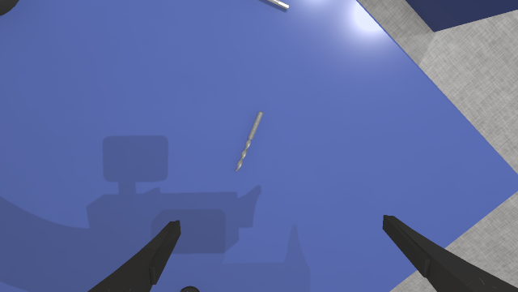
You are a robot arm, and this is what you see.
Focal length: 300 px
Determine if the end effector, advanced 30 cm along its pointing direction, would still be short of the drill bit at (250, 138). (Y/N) N
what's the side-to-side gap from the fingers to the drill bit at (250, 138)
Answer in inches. Just about 0.7 in left.
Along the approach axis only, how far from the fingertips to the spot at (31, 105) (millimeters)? 186 mm more.
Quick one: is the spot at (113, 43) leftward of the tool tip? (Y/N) Y
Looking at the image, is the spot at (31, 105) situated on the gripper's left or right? That's left.
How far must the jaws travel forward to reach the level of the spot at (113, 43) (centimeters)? 18.1 cm or so.
